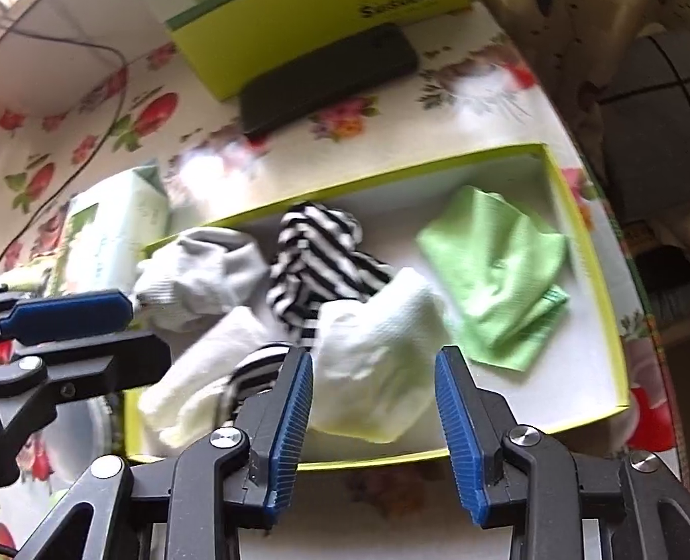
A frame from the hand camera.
Q: I want the one farther from the camera, the spot at pixel (375, 251) or the shallow box at pixel (592, 270).
A: The spot at pixel (375, 251) lies farther out.
Q: Work out how far the spot at pixel (271, 152) is from the camera's viewpoint.
A: Maybe 12.5 inches.
Q: Tell me the distance between the camera and the spot at pixel (645, 281).
A: 17.4 inches, roughly.
Q: How much extra distance from the camera does the spot at pixel (674, 54) have compared with the spot at pixel (176, 349)?
A: About 3.6 inches further away.
Q: What depth does the camera see the spot at pixel (517, 201) at?
A: The spot at pixel (517, 201) sits about 8.9 inches away.
